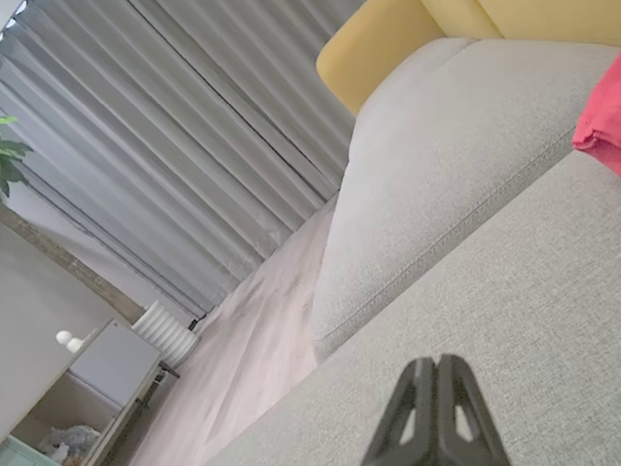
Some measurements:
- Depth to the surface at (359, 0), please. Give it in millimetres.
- 3447 millimetres
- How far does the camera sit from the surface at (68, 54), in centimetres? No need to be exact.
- 381 centimetres
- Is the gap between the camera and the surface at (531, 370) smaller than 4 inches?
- no
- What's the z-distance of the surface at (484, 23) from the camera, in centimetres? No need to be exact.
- 155 centimetres
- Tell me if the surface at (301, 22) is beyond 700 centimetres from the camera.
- no
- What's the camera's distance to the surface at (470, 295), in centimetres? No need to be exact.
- 33 centimetres
